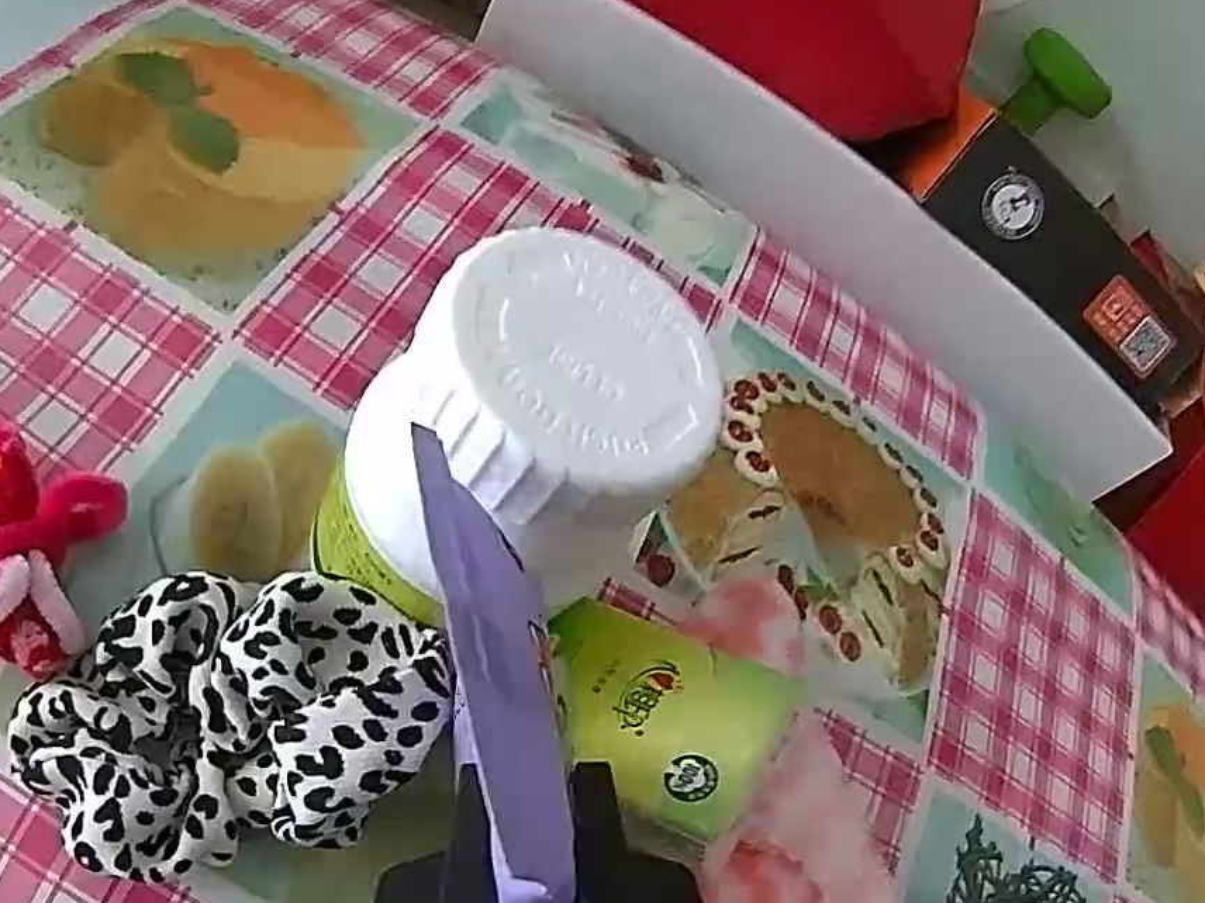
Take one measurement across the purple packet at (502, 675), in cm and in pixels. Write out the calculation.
True size ≈ 1.1 cm
Edges: (456, 682), (549, 669)
Size in pixels = √((549 − 456)² + (682 − 669)²) = 94 px
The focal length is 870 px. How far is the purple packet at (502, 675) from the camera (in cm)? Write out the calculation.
Distance from the camera = focal length × true size / size in pixels = 870 × 1.1 / 94 = 10.2 cm
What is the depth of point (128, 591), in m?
0.187
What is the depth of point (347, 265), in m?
0.243
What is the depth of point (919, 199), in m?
0.329
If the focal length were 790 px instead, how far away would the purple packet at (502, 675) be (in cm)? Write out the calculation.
Distance from the camera = focal length × true size / size in pixels = 790 × 1.1 / 94 = 9.2 cm
